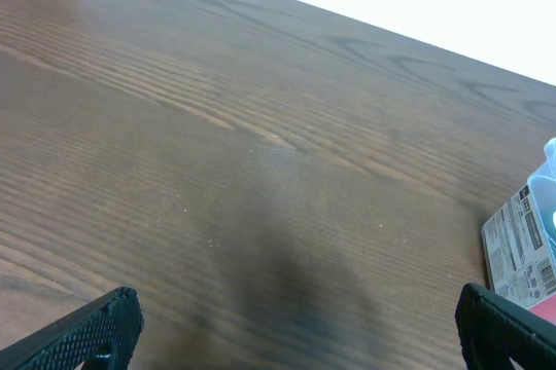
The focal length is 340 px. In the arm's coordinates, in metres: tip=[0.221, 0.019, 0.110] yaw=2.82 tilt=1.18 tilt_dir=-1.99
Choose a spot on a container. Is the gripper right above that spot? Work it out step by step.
Container: at (550, 237)
Spot straight below the gripper: below the picture
Error right in the picture ≈ 0.181 m
Error up in the picture ≈ 0.076 m
Picture right, in the arm's axes = (cos(yaw), sin(yaw)) = (cos(2.82), sin(2.82)) = (-0.949, 0.316)
Picture up, in the arm's axes = (-sin(yaw), cos(yaw)) = (-0.316, -0.949)
Move = error right · picture right + error up · picture up = 0.181 · (-0.949, 0.316) + 0.076 · (-0.316, -0.949) = (-0.196, -0.015) m
New position = tip + move = (0.221, 0.019) + (-0.196, -0.015) = (0.025, 0.004) m
Distance to move = √((-0.196)² + (-0.015)²) = 0.197 m
Lined up (within 0.02 m)? 0.197 ≥ 0.02, so no
